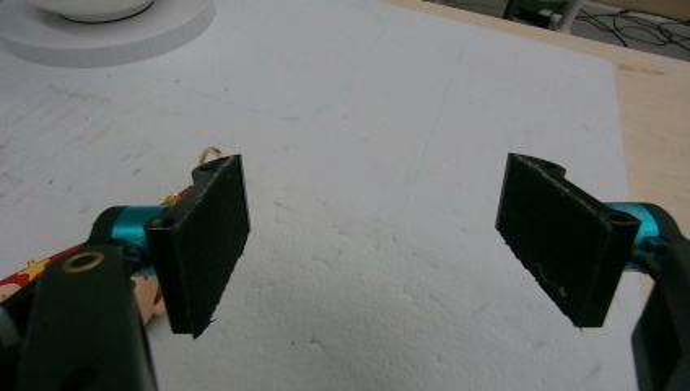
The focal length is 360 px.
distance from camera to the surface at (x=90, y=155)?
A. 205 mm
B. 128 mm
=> A
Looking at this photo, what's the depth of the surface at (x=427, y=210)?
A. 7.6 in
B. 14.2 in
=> A
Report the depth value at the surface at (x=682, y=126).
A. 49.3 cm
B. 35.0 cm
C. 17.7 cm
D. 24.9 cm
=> D
